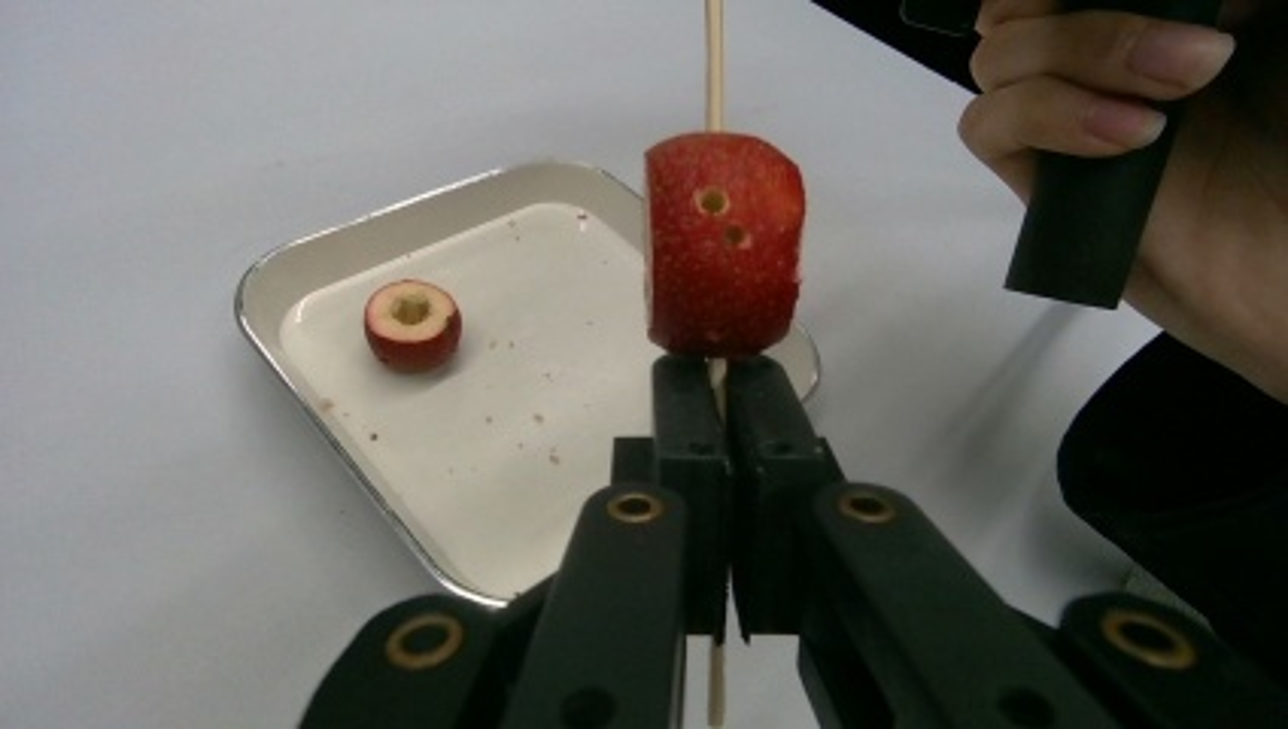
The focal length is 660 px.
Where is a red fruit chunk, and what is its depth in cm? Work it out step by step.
Location: (721, 180)
Edge pixels: (724, 135), (724, 356)
Apparent size = 356 − 135 = 221 px
Physical size ≈ 3.1 cm
Distance = focal length × physical size / apparent size = 660 × 3.1 / 221 = 9.3 cm
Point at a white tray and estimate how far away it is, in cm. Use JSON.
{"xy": [472, 444], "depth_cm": 19.9}
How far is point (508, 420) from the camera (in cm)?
20.7
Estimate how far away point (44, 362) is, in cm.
19.1
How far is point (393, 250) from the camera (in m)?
0.241
